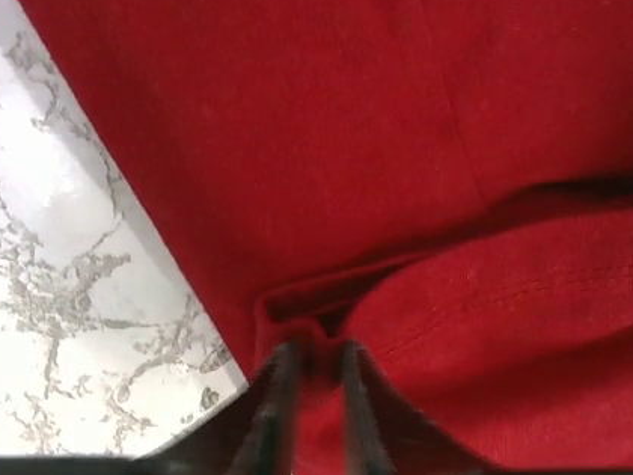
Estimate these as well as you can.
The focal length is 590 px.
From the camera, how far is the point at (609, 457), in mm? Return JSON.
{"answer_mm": 205}

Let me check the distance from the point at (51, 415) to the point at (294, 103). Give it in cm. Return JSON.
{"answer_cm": 10.9}

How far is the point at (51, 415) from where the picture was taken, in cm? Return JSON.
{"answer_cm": 16.4}

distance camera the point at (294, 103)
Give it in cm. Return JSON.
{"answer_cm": 14.5}

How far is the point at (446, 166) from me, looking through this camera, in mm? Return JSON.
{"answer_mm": 162}

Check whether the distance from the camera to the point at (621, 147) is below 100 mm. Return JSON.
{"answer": false}

